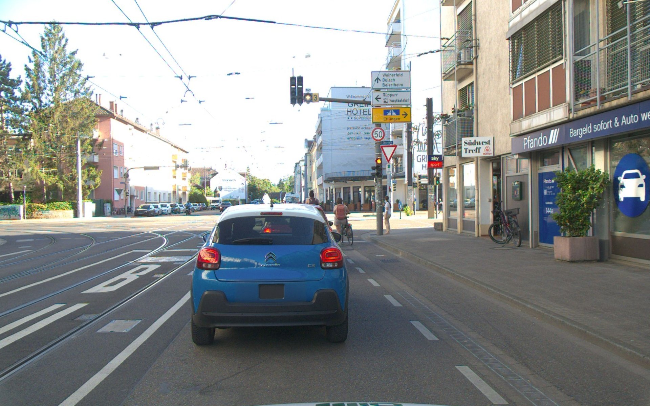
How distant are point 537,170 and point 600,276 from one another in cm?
600

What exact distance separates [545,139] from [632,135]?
83.0 inches

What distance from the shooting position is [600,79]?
1163cm

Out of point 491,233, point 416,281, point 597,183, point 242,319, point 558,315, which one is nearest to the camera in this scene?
point 242,319

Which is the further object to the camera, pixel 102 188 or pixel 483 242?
pixel 102 188

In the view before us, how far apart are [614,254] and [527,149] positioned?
372 cm

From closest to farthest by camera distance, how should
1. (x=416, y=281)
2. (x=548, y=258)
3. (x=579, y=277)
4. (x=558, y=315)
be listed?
(x=558, y=315) < (x=579, y=277) < (x=416, y=281) < (x=548, y=258)

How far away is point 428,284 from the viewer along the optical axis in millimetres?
10266

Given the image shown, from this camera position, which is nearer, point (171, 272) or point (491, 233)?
point (171, 272)

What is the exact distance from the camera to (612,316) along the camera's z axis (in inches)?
259

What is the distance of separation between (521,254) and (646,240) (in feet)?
10.2

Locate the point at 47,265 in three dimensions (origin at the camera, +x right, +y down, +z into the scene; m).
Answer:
(-7.19, 1.58, 13.90)

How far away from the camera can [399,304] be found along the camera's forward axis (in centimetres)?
832

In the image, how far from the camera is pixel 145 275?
37.0 feet

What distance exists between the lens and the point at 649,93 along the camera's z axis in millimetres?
9237

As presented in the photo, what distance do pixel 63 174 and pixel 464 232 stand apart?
2116 inches

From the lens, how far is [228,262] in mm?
5575

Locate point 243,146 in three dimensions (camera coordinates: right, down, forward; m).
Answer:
(-6.39, -3.76, 40.35)

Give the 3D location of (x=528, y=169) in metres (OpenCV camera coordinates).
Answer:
(5.57, -0.82, 15.37)

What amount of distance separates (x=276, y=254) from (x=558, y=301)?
169 inches

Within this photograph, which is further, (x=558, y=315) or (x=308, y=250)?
(x=558, y=315)

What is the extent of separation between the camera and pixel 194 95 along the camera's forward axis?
2077cm

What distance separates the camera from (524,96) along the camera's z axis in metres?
13.9
